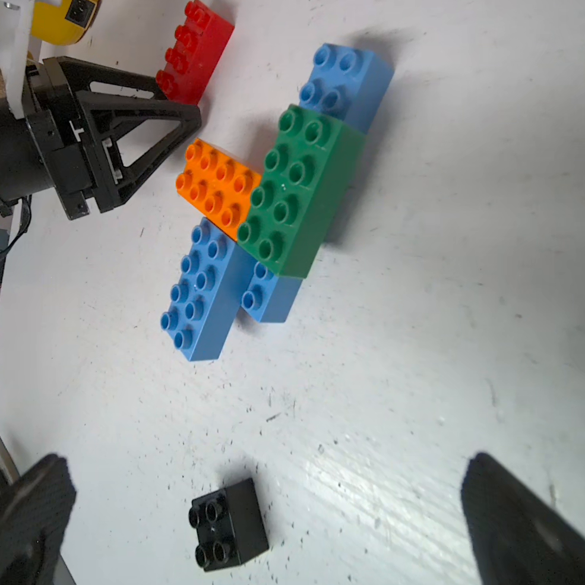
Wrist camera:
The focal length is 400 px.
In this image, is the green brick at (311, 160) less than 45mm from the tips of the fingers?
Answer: No.
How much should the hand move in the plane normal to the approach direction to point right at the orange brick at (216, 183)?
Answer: Left: 27mm; up: 23mm.
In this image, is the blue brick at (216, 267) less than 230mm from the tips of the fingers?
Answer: Yes.
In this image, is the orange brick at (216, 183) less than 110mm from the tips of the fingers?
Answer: No.
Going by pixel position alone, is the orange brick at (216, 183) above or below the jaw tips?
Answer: Above.
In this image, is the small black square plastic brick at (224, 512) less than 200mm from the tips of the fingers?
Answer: Yes.
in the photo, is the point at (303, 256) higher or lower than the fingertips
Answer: Higher.
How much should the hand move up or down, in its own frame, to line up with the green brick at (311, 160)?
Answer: Up: 44mm.
